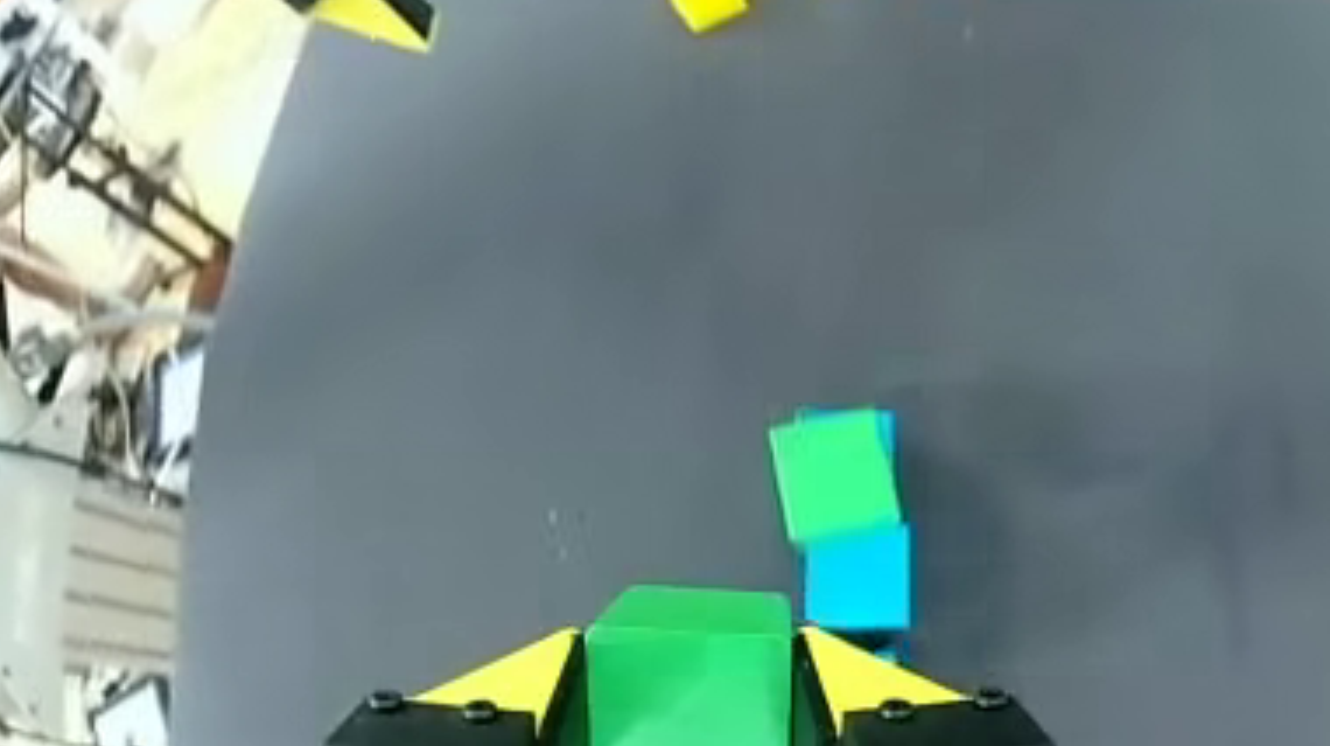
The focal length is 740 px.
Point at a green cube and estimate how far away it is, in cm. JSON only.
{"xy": [827, 457], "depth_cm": 19.1}
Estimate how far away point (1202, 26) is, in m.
0.28
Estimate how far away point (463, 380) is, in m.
0.29
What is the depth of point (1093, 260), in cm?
25.2
